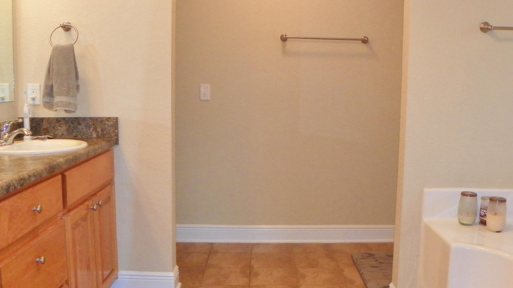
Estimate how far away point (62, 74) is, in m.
2.700
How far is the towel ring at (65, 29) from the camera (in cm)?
276.2
